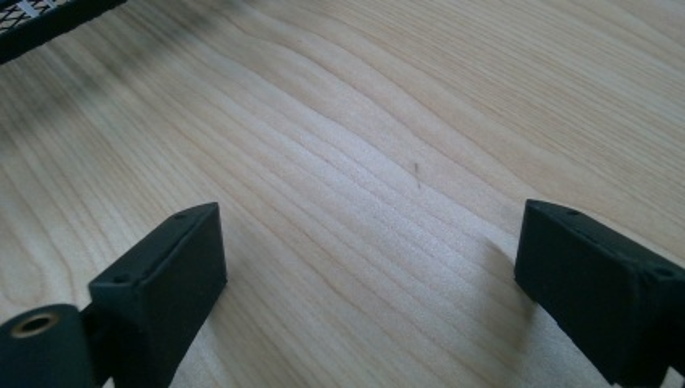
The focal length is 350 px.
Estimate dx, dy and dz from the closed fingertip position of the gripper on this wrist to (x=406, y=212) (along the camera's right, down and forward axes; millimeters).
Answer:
(16, 1, 24)

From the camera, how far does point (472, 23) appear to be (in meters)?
0.182

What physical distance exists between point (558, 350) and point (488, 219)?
1.89 inches

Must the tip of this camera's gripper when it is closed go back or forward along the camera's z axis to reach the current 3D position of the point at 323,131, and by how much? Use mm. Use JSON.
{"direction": "forward", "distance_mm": 41}

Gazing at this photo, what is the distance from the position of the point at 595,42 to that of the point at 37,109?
271mm

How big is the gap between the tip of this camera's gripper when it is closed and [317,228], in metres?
0.029

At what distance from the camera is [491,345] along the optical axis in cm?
11.6

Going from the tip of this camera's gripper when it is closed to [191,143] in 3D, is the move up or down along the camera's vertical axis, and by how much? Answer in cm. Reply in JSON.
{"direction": "up", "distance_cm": 2.9}

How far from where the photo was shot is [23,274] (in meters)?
0.130

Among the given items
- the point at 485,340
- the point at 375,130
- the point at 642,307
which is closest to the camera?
the point at 642,307

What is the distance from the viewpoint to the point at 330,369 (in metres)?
0.114

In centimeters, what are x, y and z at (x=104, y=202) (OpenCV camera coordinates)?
(-9.6, 0.4, 14.2)

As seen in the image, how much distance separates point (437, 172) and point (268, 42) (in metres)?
0.108

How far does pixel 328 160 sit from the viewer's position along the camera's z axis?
14.7 centimetres

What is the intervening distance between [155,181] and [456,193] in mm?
123

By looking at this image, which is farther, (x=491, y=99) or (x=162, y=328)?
(x=491, y=99)

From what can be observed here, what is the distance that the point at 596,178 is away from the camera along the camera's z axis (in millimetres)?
141

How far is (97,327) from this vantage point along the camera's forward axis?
6.1cm

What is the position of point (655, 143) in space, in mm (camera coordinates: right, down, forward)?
(132, -21, 147)

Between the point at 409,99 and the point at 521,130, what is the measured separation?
0.050 meters

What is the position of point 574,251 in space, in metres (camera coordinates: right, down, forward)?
(0.050, 0.012, 0.075)

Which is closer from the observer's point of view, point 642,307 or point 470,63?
point 642,307

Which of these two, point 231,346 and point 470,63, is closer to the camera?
point 231,346

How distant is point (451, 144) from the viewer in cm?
14.9

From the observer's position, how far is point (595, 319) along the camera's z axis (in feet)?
0.234

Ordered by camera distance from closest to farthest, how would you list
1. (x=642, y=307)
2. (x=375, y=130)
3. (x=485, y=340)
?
(x=642, y=307), (x=485, y=340), (x=375, y=130)

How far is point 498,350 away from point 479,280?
0.023 m
